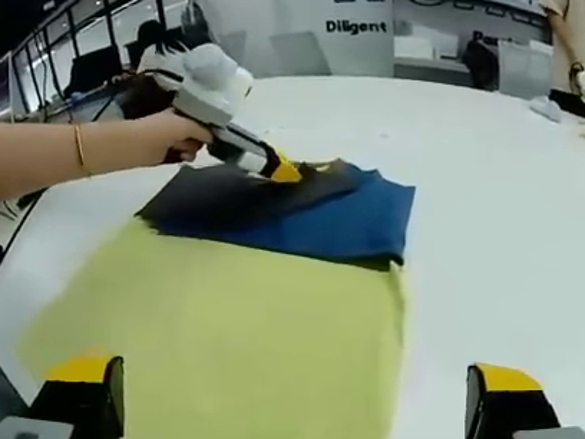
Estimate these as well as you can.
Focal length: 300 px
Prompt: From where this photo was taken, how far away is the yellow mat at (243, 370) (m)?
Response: Looks like 0.203 m.

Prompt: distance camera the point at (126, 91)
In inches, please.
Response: Somewhere near 69.4 in.

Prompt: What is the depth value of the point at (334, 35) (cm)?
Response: Roughly 227.9 cm.

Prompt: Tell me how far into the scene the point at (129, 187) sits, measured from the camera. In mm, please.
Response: The camera is 470 mm from the point at (129, 187).

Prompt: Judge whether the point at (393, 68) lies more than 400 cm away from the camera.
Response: no

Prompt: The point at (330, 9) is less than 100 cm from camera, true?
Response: no

